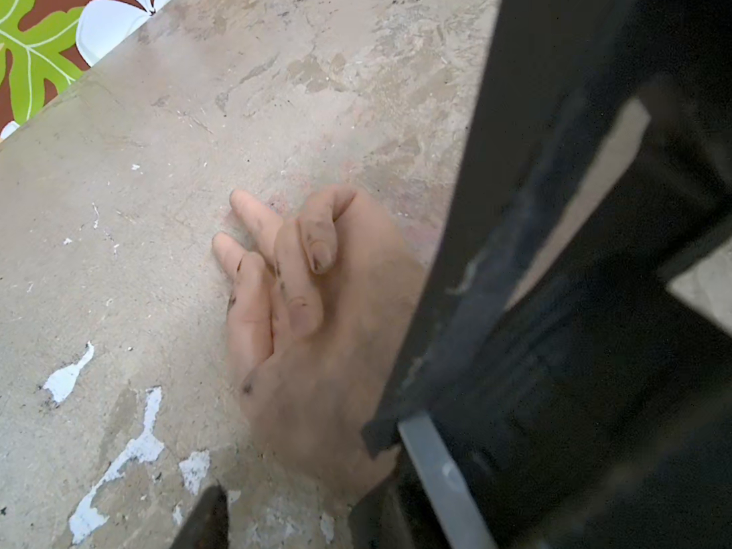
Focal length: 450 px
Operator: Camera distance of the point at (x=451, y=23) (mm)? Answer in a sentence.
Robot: The point at (x=451, y=23) has a depth from the camera of 330mm.
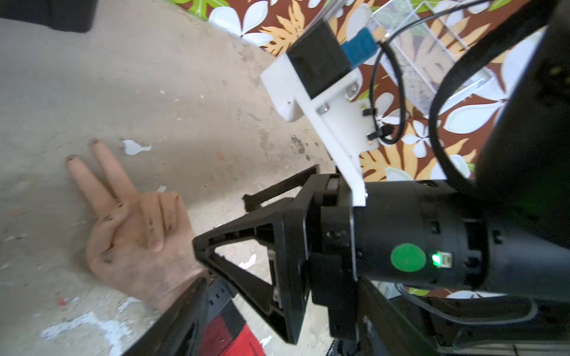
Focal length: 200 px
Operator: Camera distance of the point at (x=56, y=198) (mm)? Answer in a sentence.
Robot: The point at (x=56, y=198) has a depth from the camera of 191mm.
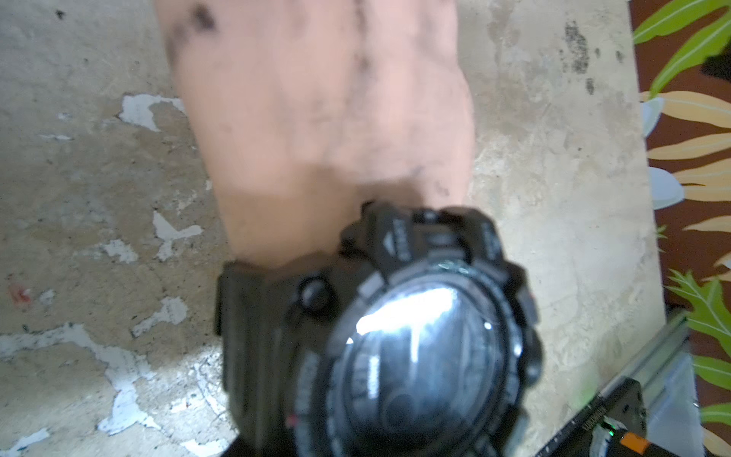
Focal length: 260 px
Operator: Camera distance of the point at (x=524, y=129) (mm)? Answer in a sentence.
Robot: The point at (x=524, y=129) has a depth from the camera of 252mm.
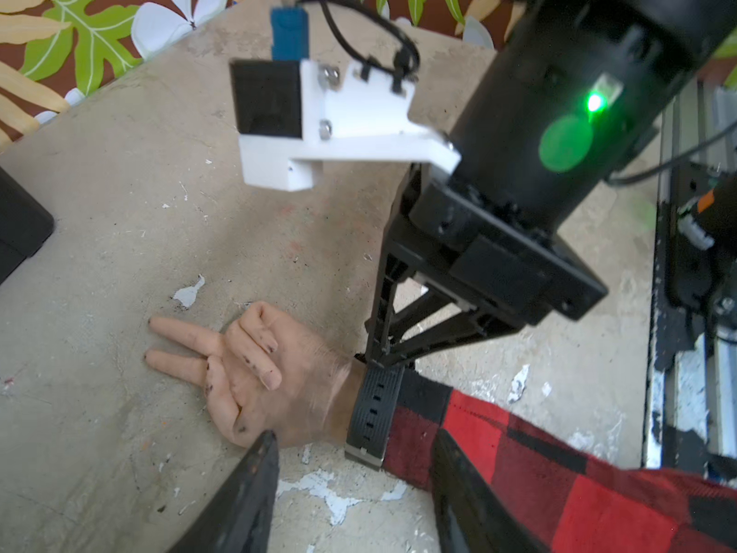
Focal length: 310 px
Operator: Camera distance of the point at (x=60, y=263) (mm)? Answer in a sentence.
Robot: The point at (x=60, y=263) has a depth from the camera of 288mm.
